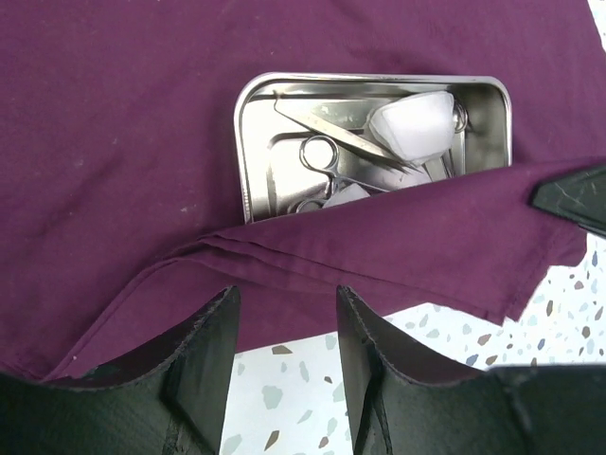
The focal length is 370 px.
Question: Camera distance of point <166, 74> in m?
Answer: Depth: 0.229 meters.

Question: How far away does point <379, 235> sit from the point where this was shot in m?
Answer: That's 0.203 meters.

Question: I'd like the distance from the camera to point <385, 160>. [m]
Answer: That's 0.304 meters.

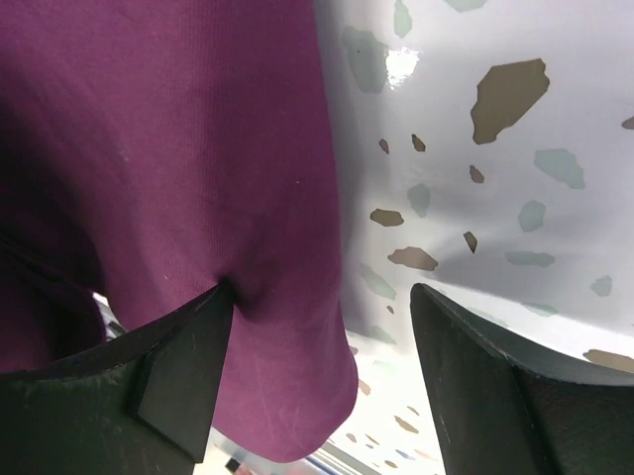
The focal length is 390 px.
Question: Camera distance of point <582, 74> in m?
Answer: Depth: 0.084 meters.

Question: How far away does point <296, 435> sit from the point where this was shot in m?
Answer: That's 0.177 meters.

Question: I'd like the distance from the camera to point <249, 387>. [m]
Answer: That's 0.164 meters.

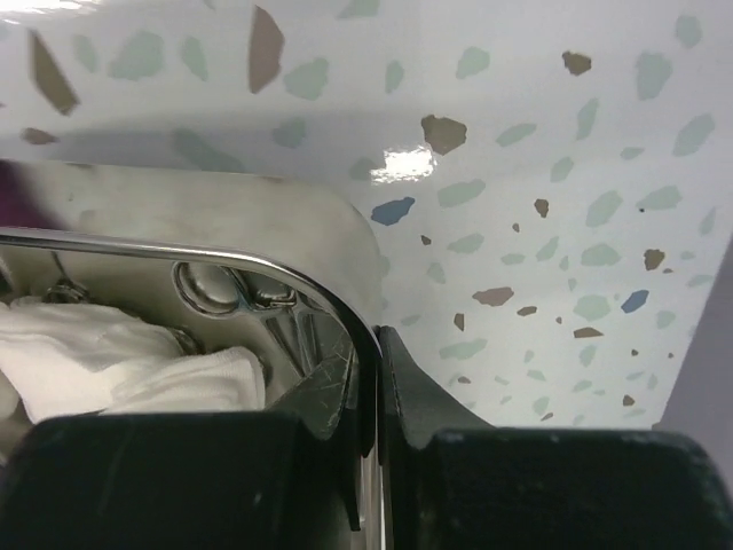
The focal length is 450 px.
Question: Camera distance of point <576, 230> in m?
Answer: Depth: 0.212 meters.

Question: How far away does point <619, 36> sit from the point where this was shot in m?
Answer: That's 0.168 meters.

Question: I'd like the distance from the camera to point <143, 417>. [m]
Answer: That's 0.034 meters.

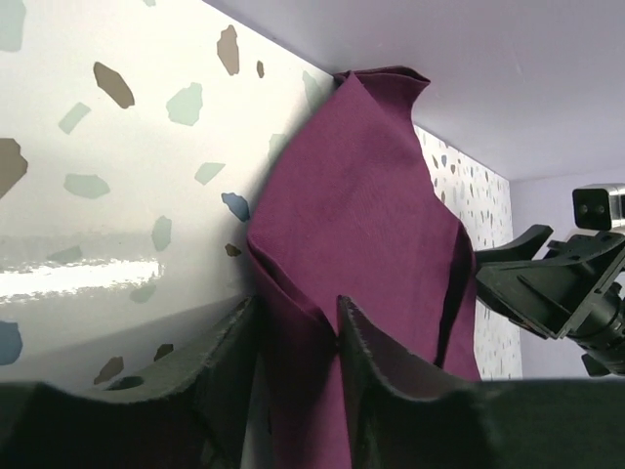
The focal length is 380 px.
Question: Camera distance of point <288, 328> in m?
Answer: Depth: 0.139 meters.

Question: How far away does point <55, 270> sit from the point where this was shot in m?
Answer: That's 0.094 meters.

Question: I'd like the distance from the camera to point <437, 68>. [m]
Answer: That's 0.232 meters.

